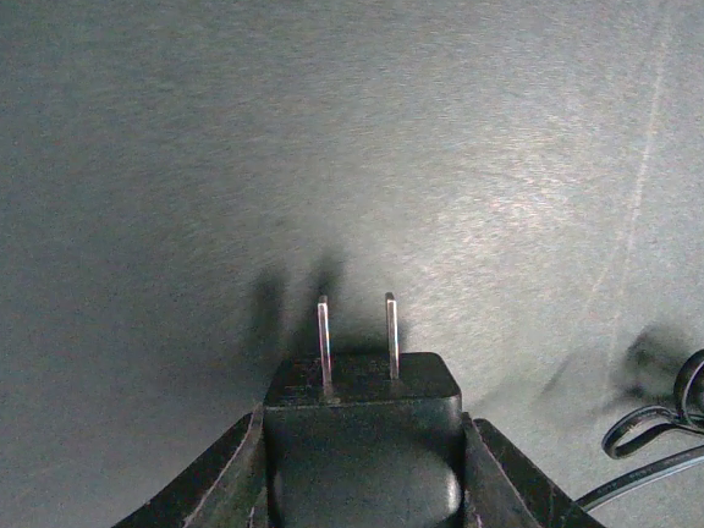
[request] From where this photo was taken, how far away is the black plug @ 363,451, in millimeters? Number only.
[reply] 82
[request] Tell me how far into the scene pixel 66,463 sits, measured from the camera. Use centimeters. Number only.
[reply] 10
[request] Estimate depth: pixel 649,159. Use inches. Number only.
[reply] 5
